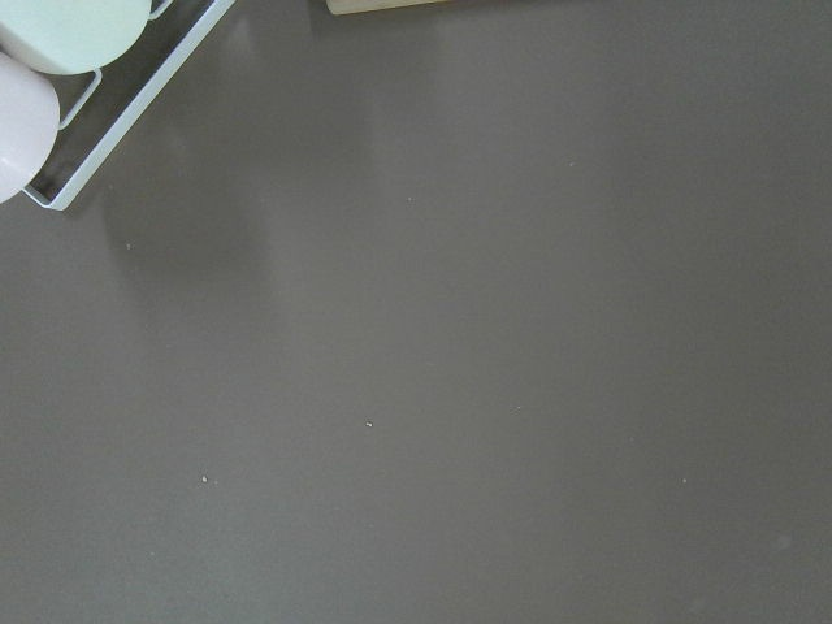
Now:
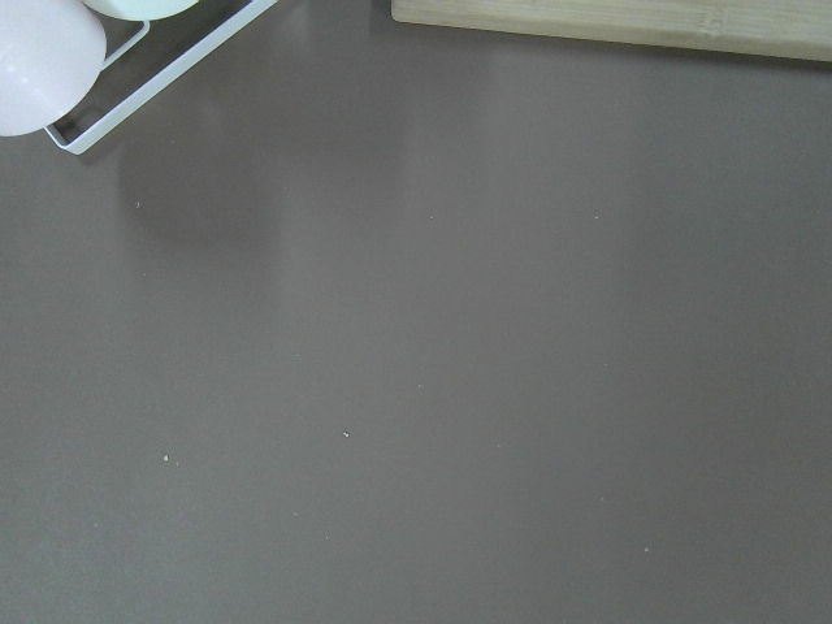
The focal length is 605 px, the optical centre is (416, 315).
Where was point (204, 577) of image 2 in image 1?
[263, 584]
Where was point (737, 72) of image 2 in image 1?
out of view
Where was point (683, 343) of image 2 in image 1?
[680, 274]
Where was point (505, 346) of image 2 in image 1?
[504, 311]
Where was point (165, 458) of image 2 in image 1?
[204, 479]
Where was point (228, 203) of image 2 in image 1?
[211, 227]
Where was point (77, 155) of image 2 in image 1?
[61, 211]
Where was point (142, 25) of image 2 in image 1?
[94, 74]
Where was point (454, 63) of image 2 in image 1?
[400, 44]
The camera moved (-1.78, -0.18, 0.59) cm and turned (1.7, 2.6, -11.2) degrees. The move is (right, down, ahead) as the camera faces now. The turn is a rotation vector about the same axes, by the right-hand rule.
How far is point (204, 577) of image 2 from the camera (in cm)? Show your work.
Same point in image 1: (263, 584)
Lens distortion: small
Without the rotation = (263, 584) rotated by (-1.7, -2.6, 11.2) degrees = (179, 571)
Disparity in x = 179 - 204 = -25 px
Pixels from centre = 179 - 416 = -237 px
Depth = (focal length × move right - pixels from centre × move ahead) / disparity = (605 × (-1.78) - (-237) × 0.59) / (-25) = (-1076.9 - (-139.83)) / (-25) = -937.07 / (-25) = 37.5 cm
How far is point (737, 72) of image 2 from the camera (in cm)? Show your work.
Same point in image 1: out of view, so can't triangulate
Estimated depth ≈ 36.8 cm
